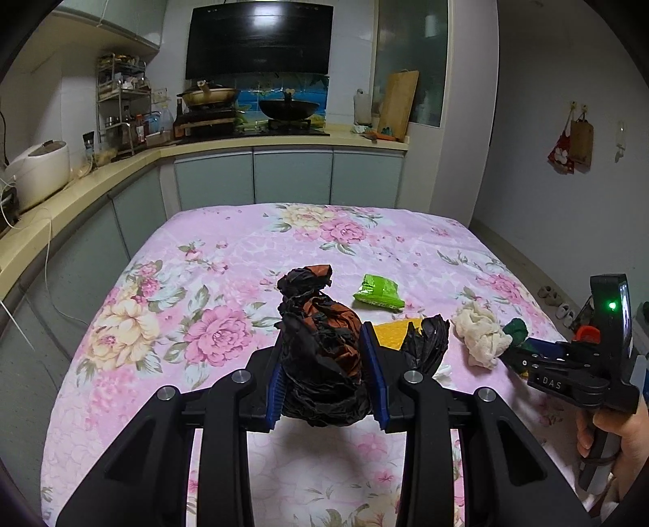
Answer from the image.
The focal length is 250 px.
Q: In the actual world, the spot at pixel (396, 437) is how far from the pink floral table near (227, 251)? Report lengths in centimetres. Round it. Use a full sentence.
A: Between the spot at pixel (396, 437) and the pink floral table near (227, 251), the distance is 32 centimetres.
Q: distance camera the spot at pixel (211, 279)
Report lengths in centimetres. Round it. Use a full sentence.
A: Relative to the camera, the spot at pixel (211, 279) sits at a depth of 30 centimetres.
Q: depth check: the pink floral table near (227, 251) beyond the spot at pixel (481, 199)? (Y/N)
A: N
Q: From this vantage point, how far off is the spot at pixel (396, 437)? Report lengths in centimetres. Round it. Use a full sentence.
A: The spot at pixel (396, 437) appears at a camera distance of 16 centimetres.
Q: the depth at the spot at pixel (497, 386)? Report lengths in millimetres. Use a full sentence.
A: The camera is separated from the spot at pixel (497, 386) by 192 millimetres.
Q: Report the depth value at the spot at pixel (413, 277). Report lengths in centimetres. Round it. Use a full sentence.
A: Measured from the camera, the spot at pixel (413, 277) is 34 centimetres away.
